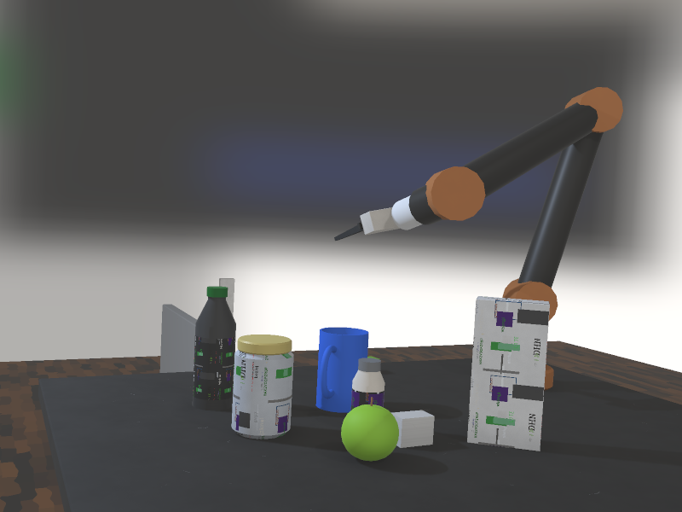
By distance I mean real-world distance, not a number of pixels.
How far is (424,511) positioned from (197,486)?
234 millimetres

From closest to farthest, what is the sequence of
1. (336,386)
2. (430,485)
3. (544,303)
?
(430,485), (544,303), (336,386)

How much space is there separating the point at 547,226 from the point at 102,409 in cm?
78.2

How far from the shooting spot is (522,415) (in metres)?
0.94

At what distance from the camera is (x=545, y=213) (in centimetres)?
128.2

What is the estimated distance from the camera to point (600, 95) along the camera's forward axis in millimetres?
1243

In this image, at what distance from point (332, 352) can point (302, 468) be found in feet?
0.80

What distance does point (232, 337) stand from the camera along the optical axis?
1.05m

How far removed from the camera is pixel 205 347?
103.9 centimetres

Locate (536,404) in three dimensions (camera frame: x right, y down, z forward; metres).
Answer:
(0.248, 0.189, 0.929)

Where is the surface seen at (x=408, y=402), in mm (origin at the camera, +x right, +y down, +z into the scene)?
(106, 229, 1146)

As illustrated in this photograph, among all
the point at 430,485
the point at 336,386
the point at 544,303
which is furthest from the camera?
the point at 336,386

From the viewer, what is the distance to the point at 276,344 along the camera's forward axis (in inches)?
36.26

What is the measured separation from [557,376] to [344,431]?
677mm

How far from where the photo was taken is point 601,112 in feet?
4.08

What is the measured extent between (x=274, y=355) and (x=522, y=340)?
0.31 metres

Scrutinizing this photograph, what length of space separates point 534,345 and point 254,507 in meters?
0.41

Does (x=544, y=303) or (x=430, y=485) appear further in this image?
(x=544, y=303)

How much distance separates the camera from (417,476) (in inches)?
32.29

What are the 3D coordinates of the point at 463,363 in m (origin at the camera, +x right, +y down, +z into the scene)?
(0.247, 0.216, 1.481)

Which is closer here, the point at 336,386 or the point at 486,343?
the point at 486,343

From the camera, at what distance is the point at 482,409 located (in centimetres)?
94.7

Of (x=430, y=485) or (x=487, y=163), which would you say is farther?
(x=487, y=163)
